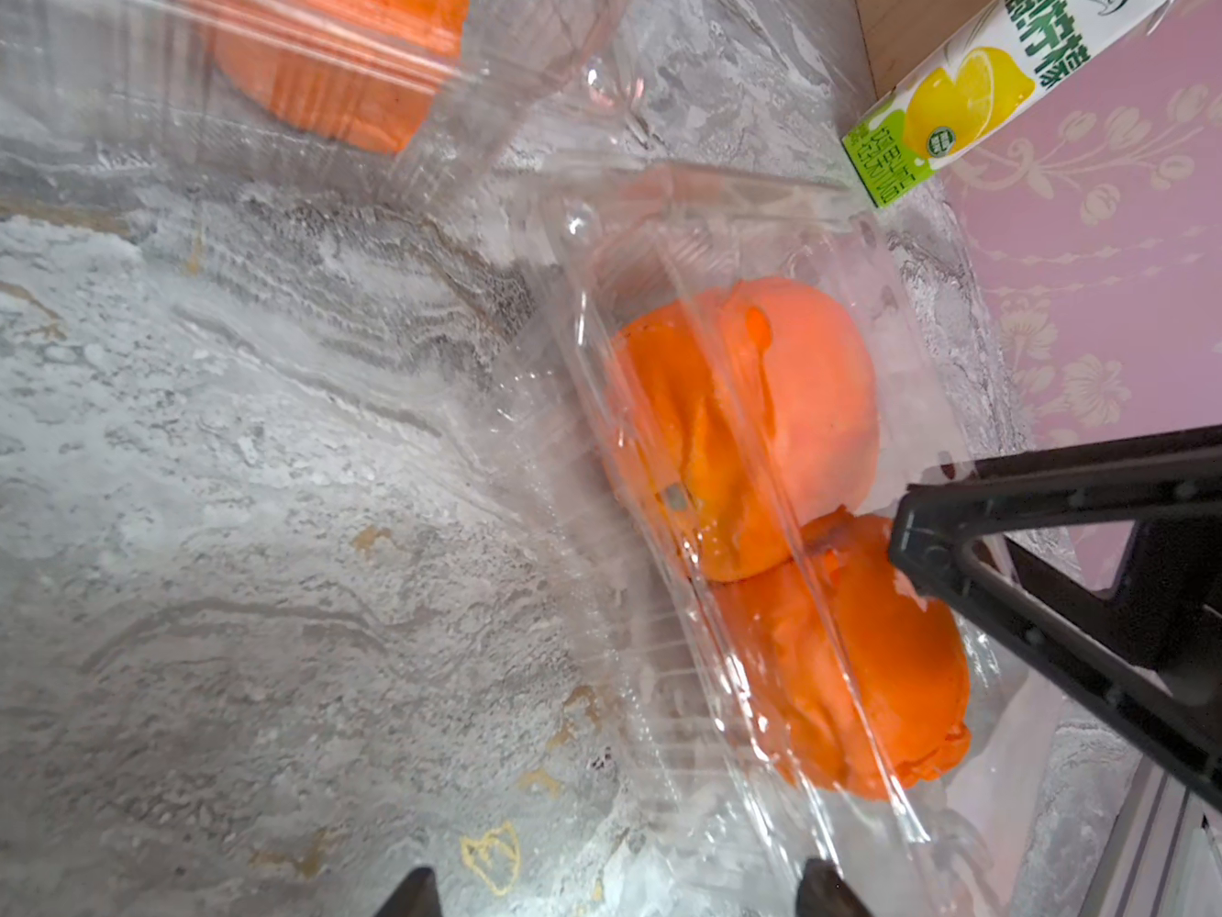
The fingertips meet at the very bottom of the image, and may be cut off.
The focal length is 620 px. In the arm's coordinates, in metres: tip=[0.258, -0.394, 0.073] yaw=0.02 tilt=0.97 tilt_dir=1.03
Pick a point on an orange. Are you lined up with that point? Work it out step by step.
Orange: pixel (797, 373)
Where the gripper would land if it went straight down: (459, 845)
Offset right in the picture ≈ 0.046 m
Offset up in the picture ≈ 0.099 m
Picture right, in the arm's axes = (cos(yaw), sin(yaw)) = (cos(0.02), sin(0.02)) = (1.000, 0.020)
Picture up, in the arm's axes = (-sin(yaw), cos(yaw)) = (-0.020, 1.000)
Move = offset right × picture right + offset up × picture up = 0.046 × (1.000, 0.020) + 0.099 × (-0.020, 1.000) = (0.044, 0.100) m
Goal = tip + move = (0.258, -0.394) + (0.044, 0.100) = (0.302, -0.294) m
Length of the move = √(0.044² + 0.100²) = 0.109 m
Lined up (within 0.02 m)? 0.109 ≥ 0.02, so no
